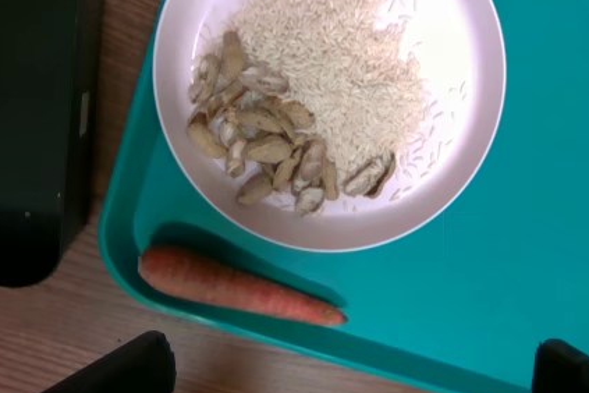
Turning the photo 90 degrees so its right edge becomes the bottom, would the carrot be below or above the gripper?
Above.
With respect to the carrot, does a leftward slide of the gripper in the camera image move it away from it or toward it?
Toward it.
